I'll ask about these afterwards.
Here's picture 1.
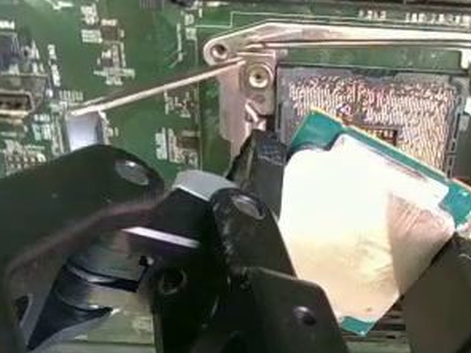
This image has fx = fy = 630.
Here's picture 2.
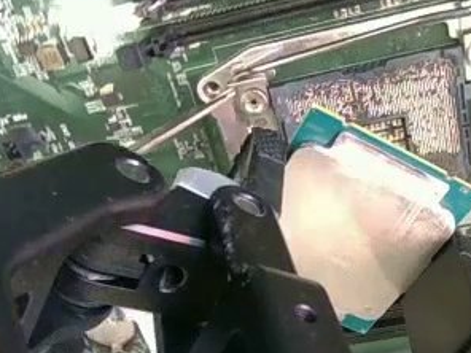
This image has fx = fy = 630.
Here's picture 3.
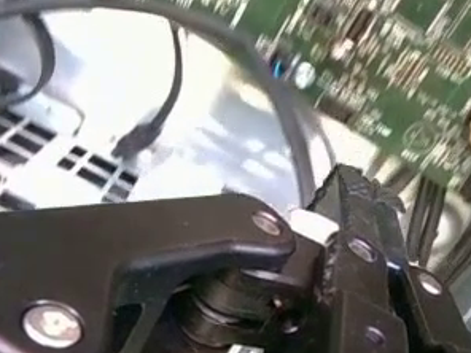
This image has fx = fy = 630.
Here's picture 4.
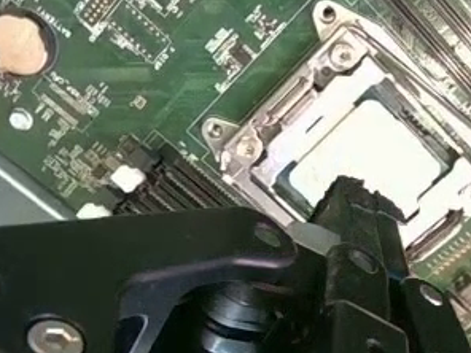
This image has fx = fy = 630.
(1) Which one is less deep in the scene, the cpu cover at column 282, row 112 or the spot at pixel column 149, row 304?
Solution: the spot at pixel column 149, row 304
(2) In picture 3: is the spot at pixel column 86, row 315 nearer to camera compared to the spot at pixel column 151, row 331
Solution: yes
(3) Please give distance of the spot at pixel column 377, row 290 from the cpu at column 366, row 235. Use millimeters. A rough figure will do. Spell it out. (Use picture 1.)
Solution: seventeen millimetres
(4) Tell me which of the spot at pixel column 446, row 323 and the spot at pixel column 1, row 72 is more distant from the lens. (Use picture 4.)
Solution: the spot at pixel column 1, row 72
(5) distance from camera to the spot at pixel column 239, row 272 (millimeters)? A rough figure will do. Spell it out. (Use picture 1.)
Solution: ninety-three millimetres
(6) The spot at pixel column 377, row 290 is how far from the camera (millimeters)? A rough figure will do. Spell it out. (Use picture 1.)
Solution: one hundred fifty millimetres
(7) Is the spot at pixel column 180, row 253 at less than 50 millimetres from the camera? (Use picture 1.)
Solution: no
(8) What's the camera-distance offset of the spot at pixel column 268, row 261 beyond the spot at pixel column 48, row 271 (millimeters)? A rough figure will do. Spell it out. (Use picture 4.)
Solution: twenty-three millimetres
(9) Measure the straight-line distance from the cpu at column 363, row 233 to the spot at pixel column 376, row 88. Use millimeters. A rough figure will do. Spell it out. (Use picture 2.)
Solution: sixty-seven millimetres
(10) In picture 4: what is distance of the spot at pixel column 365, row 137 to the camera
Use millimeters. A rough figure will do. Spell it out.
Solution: two hundred seventeen millimetres
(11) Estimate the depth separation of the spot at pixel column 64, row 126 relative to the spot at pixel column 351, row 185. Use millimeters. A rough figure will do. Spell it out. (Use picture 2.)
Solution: seventy-nine millimetres
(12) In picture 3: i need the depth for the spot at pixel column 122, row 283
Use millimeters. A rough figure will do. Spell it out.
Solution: eighty-five millimetres
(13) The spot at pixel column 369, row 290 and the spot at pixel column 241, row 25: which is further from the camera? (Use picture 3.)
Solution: the spot at pixel column 241, row 25
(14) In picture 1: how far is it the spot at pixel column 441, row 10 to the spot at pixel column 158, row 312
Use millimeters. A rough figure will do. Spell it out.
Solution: one hundred twenty-seven millimetres
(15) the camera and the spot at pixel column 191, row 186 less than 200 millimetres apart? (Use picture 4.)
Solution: no
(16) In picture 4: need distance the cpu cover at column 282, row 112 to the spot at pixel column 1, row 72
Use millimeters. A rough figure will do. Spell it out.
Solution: ninety-five millimetres
